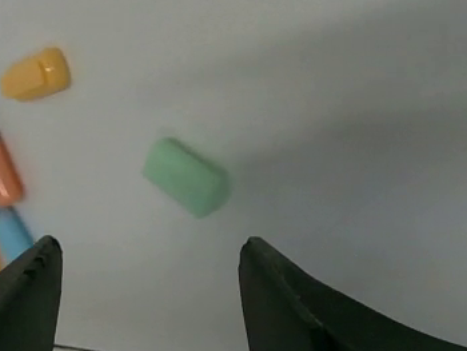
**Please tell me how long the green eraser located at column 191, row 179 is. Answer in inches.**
1.7 in

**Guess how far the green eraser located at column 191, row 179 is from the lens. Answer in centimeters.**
24.8 cm

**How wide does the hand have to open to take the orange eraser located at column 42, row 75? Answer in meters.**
0.024 m

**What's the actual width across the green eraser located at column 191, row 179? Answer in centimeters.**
2.4 cm

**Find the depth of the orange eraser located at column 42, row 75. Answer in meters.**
0.285 m

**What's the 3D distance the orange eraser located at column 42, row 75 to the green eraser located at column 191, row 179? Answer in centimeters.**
10.3 cm

